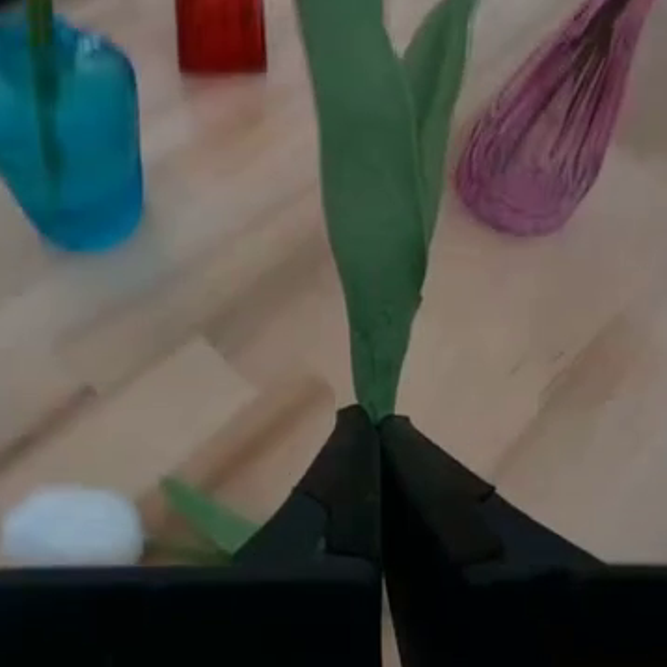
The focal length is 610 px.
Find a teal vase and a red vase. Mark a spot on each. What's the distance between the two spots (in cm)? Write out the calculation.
Teal vase: pixel (79, 190), depth ~ 26.1 cm
Red vase: pixel (218, 28), depth ~ 33.9 cm
Offset in the image plane ~ 12.1 cm
Depth offset = 33.9 - 26.1 = 7.8 cm
Total distance = sqrt(offset in the image plane**2 + depth offset**2) = sqrt(12.1**2 + 7.8**2) = 14.4 cm
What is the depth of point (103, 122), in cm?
24.2
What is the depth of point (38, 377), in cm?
26.1
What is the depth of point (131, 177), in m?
0.277
